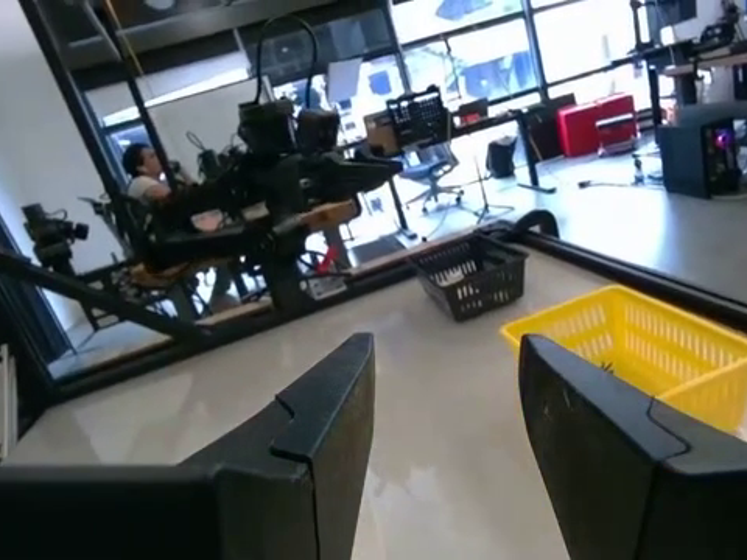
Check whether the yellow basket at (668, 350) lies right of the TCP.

yes

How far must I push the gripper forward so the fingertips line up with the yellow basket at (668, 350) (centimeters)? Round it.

~24 cm

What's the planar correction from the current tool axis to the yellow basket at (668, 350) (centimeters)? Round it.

right: 18 cm, down: 13 cm

